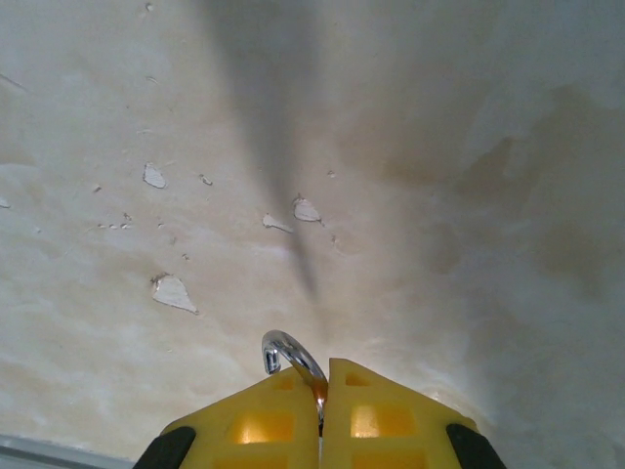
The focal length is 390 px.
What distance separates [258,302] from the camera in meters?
0.13

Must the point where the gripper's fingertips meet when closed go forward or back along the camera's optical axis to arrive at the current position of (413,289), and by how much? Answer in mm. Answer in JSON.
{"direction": "forward", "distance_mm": 34}

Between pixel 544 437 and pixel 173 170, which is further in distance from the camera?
pixel 544 437

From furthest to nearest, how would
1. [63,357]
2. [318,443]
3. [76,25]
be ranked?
[63,357] > [76,25] > [318,443]

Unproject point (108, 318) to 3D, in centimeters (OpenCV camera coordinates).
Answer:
(-7.6, 2.9, 14.2)

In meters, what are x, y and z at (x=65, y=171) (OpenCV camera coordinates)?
(-0.076, -0.021, 0.118)

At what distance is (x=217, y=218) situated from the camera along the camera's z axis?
12.1 centimetres

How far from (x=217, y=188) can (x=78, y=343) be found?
90 mm

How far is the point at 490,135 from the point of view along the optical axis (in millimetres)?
104

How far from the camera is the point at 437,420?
0.212 feet

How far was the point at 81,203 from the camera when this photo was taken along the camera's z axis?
0.12 m

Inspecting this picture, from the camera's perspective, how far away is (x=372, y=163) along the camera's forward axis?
0.11m

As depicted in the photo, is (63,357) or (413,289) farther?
(63,357)

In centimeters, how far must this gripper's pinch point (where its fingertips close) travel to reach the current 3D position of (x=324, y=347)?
4.8

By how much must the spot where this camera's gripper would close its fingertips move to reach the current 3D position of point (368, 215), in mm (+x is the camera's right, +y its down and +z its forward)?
(16, -42, 24)

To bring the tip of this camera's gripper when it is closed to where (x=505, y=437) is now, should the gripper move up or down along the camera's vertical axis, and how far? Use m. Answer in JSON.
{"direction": "down", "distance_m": 0.045}

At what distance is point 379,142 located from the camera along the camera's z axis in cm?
10.7

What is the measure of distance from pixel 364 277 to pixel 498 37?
0.249 ft

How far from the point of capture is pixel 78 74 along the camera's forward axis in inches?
4.14

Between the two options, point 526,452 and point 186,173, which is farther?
point 526,452

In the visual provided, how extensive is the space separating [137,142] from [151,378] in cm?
9.5

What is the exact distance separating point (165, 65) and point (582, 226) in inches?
5.04

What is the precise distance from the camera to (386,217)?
0.384 feet

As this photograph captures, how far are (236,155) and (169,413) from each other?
4.61 inches

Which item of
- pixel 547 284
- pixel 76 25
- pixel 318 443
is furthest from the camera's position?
pixel 547 284

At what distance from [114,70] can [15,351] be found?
4.80 inches

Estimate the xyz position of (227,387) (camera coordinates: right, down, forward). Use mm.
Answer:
(-34, 59, 153)
